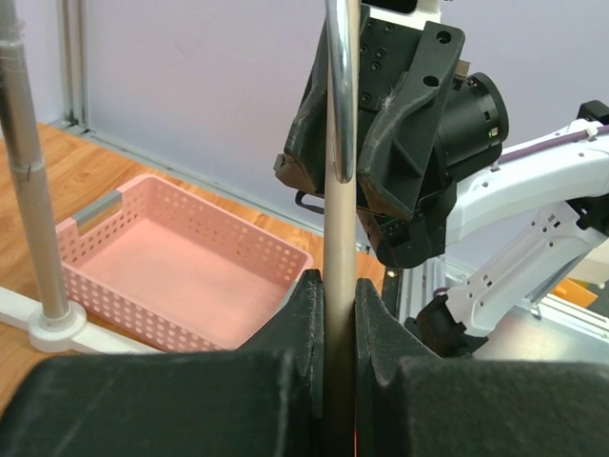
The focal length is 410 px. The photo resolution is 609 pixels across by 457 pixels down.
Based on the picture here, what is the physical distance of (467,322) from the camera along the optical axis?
1.632 ft

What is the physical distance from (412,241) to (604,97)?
1.740 ft

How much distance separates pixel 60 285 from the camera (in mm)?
459

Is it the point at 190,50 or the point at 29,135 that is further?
the point at 190,50

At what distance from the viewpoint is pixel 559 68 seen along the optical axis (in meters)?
0.60

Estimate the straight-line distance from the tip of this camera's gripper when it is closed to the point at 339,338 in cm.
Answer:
3.9

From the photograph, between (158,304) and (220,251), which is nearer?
(158,304)

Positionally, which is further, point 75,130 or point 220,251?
point 75,130

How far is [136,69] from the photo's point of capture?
80.2cm

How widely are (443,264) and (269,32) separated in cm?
55.8

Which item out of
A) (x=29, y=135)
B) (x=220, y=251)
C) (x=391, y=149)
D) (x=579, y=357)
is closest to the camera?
(x=391, y=149)

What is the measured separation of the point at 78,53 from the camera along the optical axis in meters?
0.80

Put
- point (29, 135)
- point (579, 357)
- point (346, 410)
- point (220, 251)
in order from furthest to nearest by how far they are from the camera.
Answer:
point (579, 357) > point (220, 251) > point (29, 135) > point (346, 410)

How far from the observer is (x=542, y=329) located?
0.78 meters

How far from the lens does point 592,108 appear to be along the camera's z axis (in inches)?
14.63

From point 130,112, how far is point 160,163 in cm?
11.1

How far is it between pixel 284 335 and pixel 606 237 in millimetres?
467

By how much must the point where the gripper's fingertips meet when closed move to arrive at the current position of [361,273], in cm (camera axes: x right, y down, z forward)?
(9.1, 6.4, 60.7)

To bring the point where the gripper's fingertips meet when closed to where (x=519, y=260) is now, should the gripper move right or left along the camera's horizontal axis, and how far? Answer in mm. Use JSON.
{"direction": "right", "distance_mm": 240}

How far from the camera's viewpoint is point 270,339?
3.51 inches

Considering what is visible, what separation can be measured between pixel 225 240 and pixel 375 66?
0.49 meters

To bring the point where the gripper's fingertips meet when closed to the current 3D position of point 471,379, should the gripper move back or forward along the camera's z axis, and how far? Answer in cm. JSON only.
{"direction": "back", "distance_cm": 11.6}

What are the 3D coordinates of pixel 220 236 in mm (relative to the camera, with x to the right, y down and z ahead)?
(-131, 13, 668)

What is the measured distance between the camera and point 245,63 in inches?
29.18

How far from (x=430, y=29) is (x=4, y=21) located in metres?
0.26

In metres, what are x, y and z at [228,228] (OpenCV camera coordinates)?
(-0.115, 0.001, 0.653)

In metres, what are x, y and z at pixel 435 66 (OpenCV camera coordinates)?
(0.063, -0.078, 0.191)
